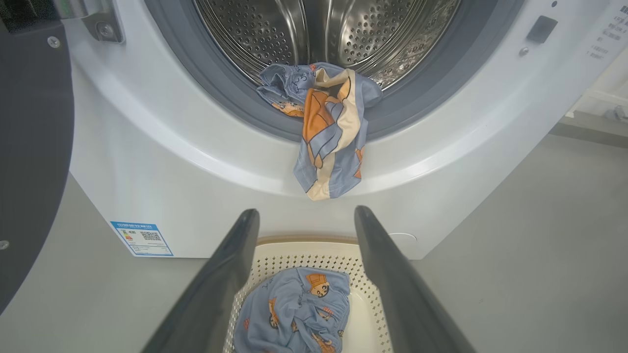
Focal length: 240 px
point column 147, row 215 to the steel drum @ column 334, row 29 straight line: 47.9 centimeters
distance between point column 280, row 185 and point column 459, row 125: 23.9 centimeters
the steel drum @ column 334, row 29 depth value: 49.0 centimeters
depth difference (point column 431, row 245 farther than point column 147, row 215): 13.5 centimeters
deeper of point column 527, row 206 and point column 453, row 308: Point column 527, row 206
